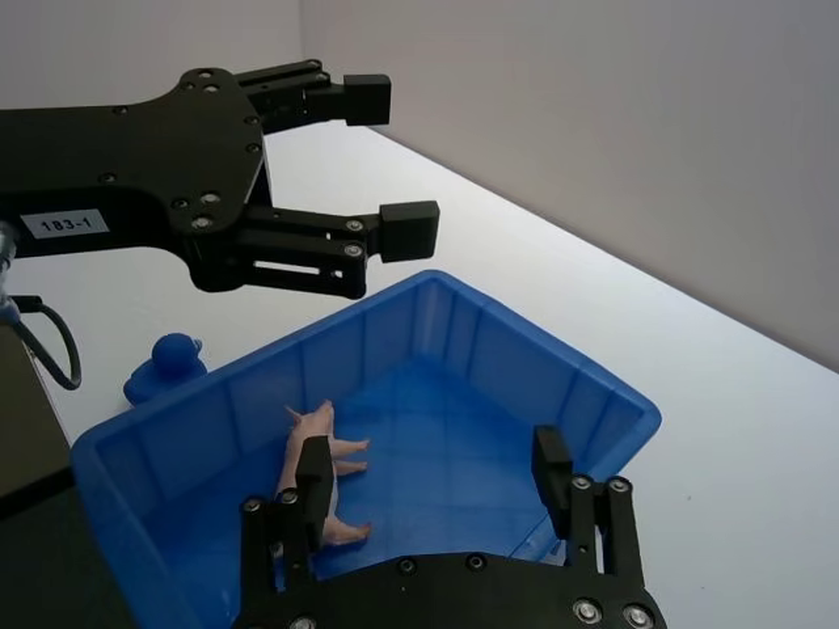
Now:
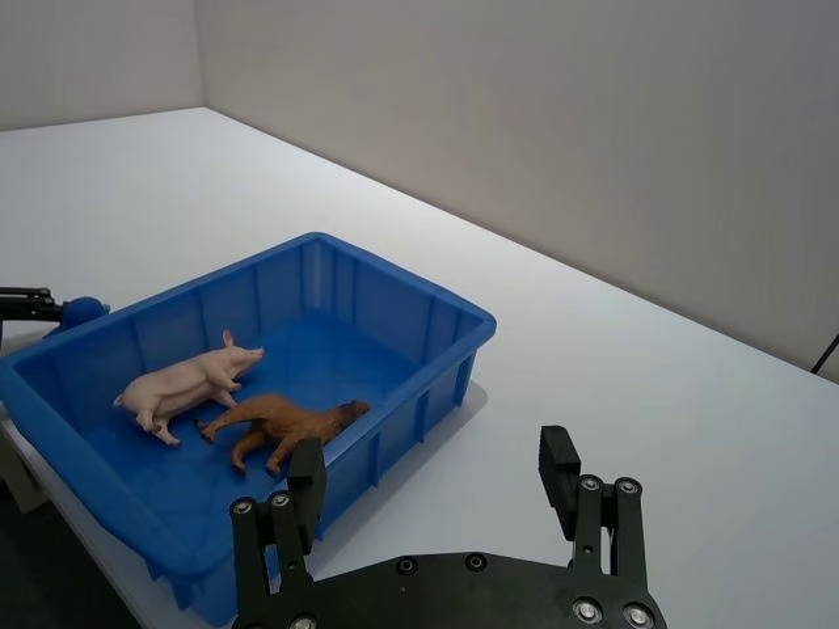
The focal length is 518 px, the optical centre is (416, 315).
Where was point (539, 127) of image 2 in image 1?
[699, 145]
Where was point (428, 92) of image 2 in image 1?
[558, 94]
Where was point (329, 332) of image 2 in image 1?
[440, 386]
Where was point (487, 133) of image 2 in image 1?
[628, 146]
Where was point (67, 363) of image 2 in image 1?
[154, 435]
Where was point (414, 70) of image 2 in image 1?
[545, 67]
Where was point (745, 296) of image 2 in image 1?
out of view
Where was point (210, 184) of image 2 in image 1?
[308, 187]
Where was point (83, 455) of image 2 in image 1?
[166, 594]
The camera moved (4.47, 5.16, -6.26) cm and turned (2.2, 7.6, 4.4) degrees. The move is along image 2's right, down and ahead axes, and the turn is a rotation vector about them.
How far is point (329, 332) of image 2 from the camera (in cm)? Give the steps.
Same point in image 1: (440, 386)
Lens distortion: small
Corrected for the turn = (440, 386) rotated by (-2.2, -7.6, -4.4) degrees = (377, 407)
Shift in y = 407 - 332 = 75 px
Pixels from centre = 407 - 315 = 92 px
Depth = (focal length * move down - pixels from centre * move ahead) / shift = (518 * 5.16 - 92 * (-6.26)) / 75 = (2672.88 - (-575.92)) / 75 = 3248.8 / 75 = 43.3 cm
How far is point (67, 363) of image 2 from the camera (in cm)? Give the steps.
Same point in image 1: (154, 435)
Lens distortion: small
Corrected for the turn = (154, 435) rotated by (-2.2, -7.6, -4.4) degrees = (70, 491)
Shift in y = 491 - 363 = 128 px
Pixels from centre = 491 - 315 = 176 px
Depth = (focal length * move down - pixels from centre * move ahead) / shift = (518 * 5.16 - 176 * (-6.26)) / 128 = (2672.88 - (-1101.76)) / 128 = 3774.64 / 128 = 29.5 cm
